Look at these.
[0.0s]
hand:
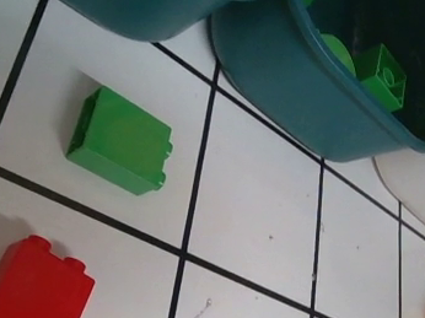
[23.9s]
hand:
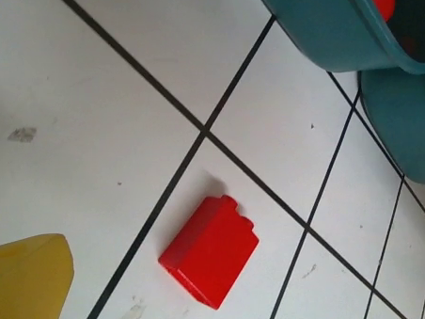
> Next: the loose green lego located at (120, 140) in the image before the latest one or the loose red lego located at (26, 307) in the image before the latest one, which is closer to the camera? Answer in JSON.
{"result": "loose red lego"}
